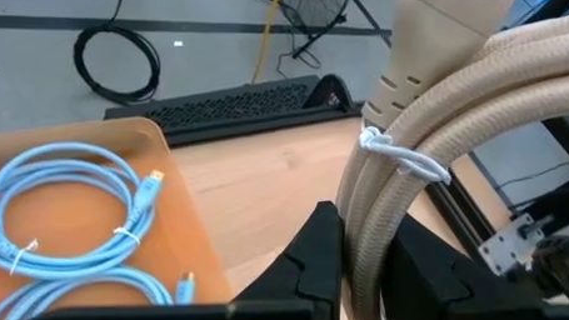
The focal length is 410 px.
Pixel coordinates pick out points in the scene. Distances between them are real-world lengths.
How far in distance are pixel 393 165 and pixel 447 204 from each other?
0.61 metres

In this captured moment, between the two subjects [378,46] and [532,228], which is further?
[378,46]

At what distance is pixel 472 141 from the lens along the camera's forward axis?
74 mm

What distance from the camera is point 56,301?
359 millimetres

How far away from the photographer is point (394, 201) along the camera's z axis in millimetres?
81

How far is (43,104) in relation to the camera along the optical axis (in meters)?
1.42

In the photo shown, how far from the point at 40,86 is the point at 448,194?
139.9cm

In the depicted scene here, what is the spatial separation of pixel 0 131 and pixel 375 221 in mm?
1507

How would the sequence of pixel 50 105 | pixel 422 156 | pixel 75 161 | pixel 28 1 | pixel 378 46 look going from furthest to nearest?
pixel 378 46, pixel 28 1, pixel 50 105, pixel 75 161, pixel 422 156

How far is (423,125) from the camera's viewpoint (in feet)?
0.26

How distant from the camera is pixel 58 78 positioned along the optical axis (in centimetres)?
149.9

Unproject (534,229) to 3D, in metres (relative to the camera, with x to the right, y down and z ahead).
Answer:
(0.428, 0.119, 0.658)

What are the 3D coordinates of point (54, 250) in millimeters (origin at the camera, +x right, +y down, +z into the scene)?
(-204, 81, 381)

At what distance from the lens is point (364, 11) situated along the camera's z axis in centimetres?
280.4

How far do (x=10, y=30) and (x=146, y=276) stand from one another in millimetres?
1547

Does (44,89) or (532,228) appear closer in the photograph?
(532,228)

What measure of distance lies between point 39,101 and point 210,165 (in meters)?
1.19

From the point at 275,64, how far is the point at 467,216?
1.57 metres

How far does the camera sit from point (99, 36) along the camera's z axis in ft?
5.29

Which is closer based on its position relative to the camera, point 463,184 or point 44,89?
point 463,184

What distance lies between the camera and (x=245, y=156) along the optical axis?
53.7 centimetres

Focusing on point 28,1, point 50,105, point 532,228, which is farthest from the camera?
point 28,1

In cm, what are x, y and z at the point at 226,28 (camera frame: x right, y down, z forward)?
(-28.8, -67.3, 207.1)
